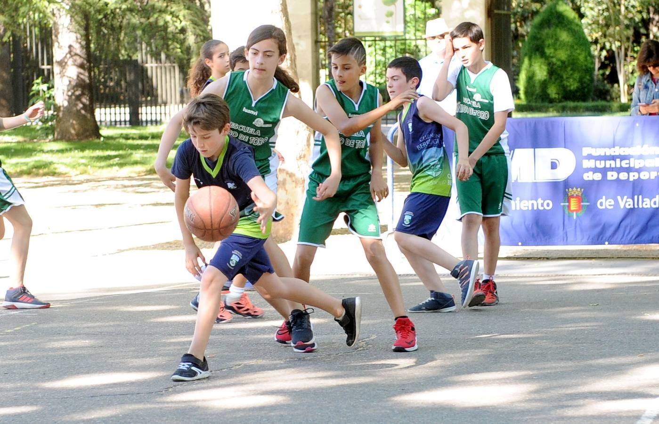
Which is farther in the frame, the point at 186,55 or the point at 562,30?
the point at 562,30

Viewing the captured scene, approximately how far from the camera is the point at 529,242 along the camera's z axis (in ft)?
60.1

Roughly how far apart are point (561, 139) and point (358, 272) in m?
2.37

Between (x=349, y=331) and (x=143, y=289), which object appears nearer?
(x=349, y=331)

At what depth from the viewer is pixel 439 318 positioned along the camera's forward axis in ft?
43.3

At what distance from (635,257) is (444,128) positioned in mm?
2334

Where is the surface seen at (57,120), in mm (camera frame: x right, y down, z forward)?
(-7364, -2482, 50879)

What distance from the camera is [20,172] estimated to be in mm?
36562

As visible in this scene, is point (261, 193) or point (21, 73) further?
point (21, 73)

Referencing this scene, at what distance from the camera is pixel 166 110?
220 ft

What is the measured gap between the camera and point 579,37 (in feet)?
226

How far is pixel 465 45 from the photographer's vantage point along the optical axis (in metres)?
13.7

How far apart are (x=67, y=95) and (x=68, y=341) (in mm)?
38151

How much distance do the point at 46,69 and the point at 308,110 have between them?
2122 inches

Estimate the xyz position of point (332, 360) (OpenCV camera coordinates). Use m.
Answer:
(0.02, 0.86, 10.93)

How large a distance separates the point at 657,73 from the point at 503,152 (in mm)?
6163

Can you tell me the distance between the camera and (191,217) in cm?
988

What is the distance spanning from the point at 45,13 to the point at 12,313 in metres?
23.3

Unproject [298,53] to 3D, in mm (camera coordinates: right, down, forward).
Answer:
(-534, -2713, 32243)

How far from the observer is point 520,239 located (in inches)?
721

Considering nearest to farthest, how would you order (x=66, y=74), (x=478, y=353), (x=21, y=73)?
1. (x=478, y=353)
2. (x=66, y=74)
3. (x=21, y=73)

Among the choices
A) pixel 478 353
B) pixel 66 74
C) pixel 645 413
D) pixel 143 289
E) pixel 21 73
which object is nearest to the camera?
pixel 645 413

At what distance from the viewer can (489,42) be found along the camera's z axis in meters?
30.9
